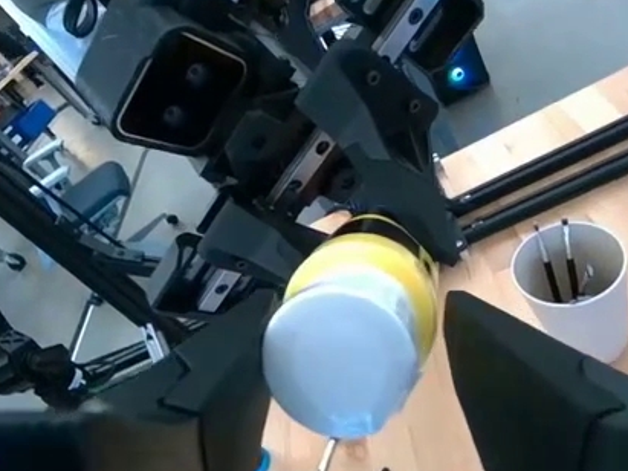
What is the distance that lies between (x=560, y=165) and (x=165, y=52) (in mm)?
579

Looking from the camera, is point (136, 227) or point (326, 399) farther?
point (136, 227)

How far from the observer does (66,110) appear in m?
5.434

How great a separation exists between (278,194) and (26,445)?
17.9 centimetres

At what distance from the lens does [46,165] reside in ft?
9.381

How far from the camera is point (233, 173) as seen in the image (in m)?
0.208

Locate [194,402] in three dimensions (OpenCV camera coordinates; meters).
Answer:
(-0.015, 0.021, 0.062)

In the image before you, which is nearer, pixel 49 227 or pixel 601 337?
pixel 601 337

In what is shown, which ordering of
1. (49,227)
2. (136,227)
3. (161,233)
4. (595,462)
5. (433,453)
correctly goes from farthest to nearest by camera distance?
(136,227), (161,233), (49,227), (433,453), (595,462)

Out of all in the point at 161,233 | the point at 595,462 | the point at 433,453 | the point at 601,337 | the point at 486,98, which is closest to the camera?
the point at 595,462

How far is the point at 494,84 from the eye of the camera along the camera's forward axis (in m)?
2.316

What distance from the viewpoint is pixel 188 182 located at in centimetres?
331.7

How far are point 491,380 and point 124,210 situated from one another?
3.659m

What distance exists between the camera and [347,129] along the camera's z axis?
170 mm

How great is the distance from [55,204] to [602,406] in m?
0.661

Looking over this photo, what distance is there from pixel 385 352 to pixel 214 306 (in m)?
0.165

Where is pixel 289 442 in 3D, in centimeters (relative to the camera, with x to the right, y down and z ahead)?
(-2.8, 23.6, 57.0)

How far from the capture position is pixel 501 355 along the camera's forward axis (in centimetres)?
8.2

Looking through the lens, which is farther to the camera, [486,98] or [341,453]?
[486,98]

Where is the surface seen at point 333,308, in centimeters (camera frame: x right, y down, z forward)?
(0.3, 1.2, 8.0)

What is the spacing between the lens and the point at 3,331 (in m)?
0.745

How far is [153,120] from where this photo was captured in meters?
0.181

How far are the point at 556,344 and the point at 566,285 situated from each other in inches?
15.85
